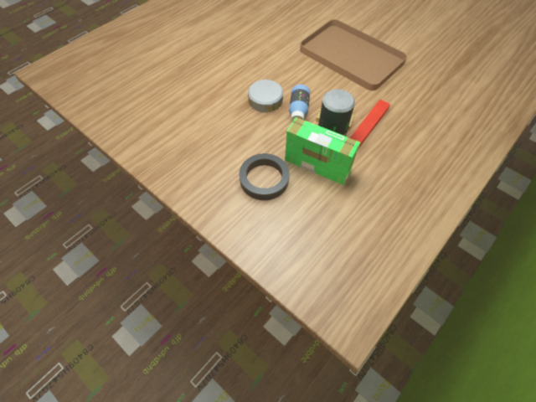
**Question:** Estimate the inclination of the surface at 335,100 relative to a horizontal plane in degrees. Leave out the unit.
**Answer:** 0

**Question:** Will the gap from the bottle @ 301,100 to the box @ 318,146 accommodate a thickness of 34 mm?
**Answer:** yes

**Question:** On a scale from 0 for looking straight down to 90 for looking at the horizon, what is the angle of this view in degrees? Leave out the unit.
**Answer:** 32

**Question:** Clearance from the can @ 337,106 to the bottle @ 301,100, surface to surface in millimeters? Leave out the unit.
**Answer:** 38

